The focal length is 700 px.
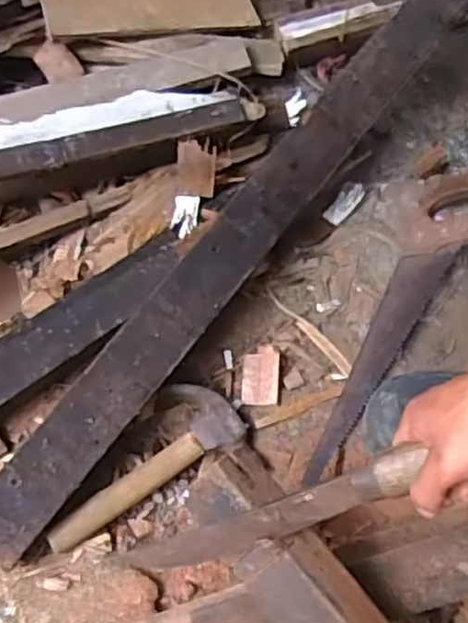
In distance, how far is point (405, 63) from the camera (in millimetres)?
836

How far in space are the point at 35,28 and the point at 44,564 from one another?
63.1 cm

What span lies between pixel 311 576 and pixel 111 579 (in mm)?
234

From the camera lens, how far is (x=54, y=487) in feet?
2.109

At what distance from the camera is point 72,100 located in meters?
0.857

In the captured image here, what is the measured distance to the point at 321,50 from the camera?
941 mm

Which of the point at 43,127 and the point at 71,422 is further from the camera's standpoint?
the point at 43,127

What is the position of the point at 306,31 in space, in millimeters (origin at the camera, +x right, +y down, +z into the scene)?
(95, -358, 935)

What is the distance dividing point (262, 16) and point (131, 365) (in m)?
0.567

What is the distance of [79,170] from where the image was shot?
2.648 ft

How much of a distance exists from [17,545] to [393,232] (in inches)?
20.81

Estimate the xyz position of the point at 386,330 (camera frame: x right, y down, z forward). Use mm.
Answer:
(168, 21, 762)

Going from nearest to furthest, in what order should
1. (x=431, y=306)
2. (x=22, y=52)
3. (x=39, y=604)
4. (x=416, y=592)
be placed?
(x=416, y=592) → (x=39, y=604) → (x=431, y=306) → (x=22, y=52)

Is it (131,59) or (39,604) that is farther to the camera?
(131,59)

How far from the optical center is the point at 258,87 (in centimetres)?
93.1

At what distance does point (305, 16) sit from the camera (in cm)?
93.5

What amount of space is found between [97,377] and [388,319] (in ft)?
1.048

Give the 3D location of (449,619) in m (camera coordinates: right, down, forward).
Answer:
(0.204, 0.293, 0.629)

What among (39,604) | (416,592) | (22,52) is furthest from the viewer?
(22,52)

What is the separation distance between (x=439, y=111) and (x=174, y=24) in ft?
1.184

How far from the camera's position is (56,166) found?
2.599 ft

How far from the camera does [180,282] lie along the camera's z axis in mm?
715

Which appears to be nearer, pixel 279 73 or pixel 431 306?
pixel 431 306
